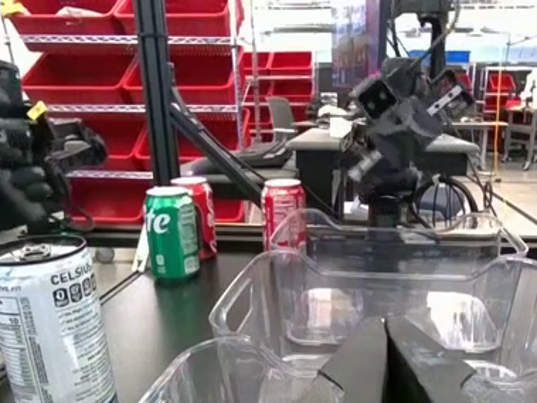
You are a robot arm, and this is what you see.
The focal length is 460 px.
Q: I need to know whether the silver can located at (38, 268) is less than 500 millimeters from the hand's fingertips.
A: Yep
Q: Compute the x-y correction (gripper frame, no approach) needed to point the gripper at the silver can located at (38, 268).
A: Left 179 millimeters; down 40 millimeters
